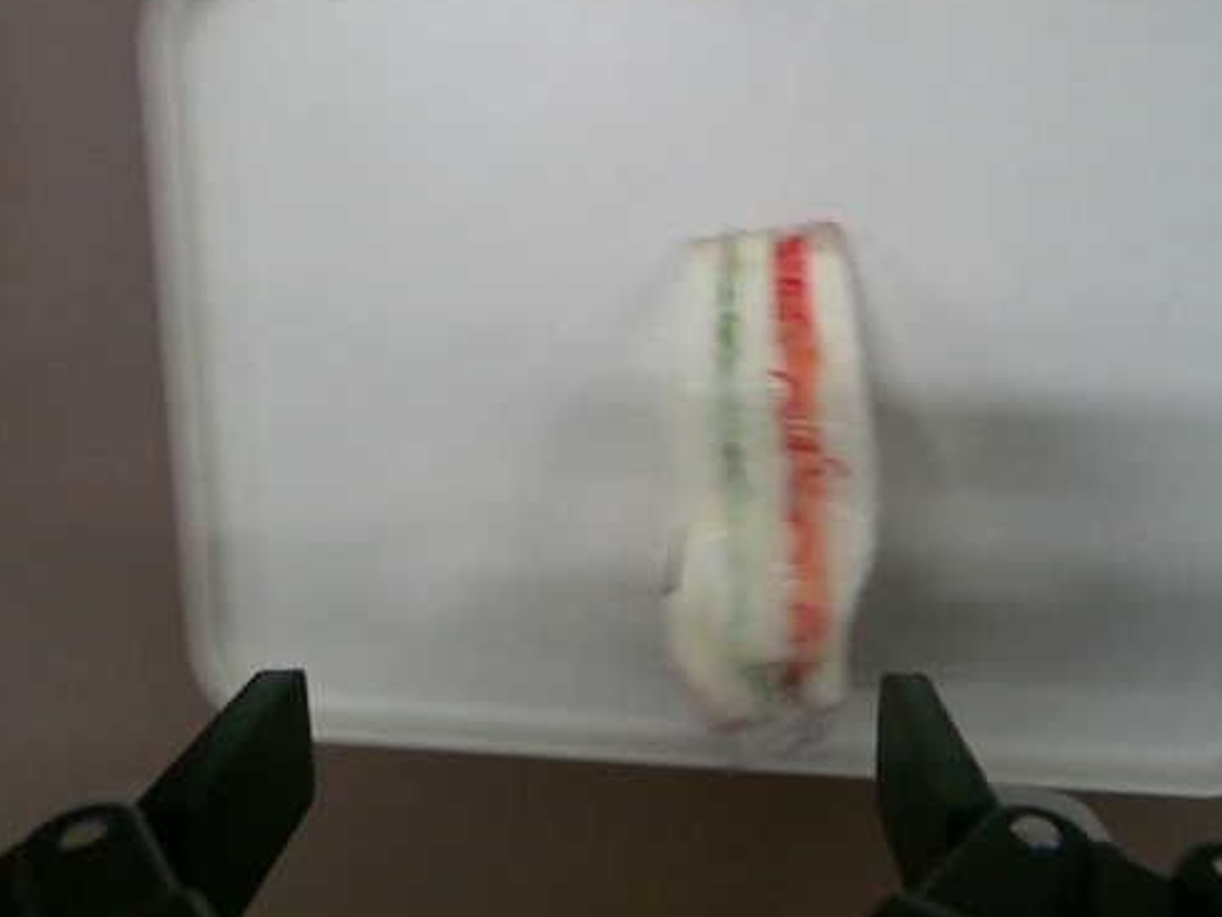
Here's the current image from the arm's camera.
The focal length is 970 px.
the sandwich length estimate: 14.2cm.
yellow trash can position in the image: No yellow trash can visible.
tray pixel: (x=366, y=261)
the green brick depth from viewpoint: Not in frame.
